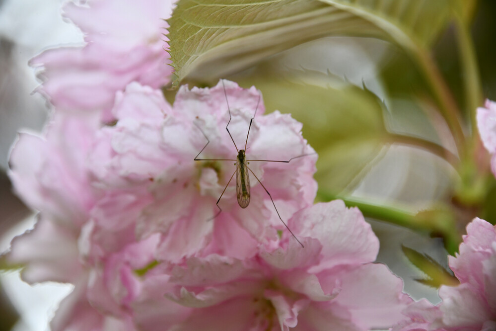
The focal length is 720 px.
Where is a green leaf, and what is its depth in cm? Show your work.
Pixel: (328, 123)
Edges: (266, 67), (370, 161)
Span in the image = √((370 − 266)² + (161 − 67)²) = 140 px
Actual span ≈ 4.0 cm
Distance from the camera = focal length × actual span / span in the image = 720 × 4.0 / 140 = 20.6 cm
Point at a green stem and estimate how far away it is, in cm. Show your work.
Pixel: (469, 70)
Edges: (459, 14), (476, 137)
Span in the image = √((476 − 459)² + (137 − 14)²) = 124 px
Actual span ≈ 3.6 cm
Distance from the camera = focal length × actual span / span in the image = 720 × 3.6 / 124 = 20.9 cm
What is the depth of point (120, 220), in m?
0.143
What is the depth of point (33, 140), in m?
0.164
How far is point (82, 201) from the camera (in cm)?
15.9
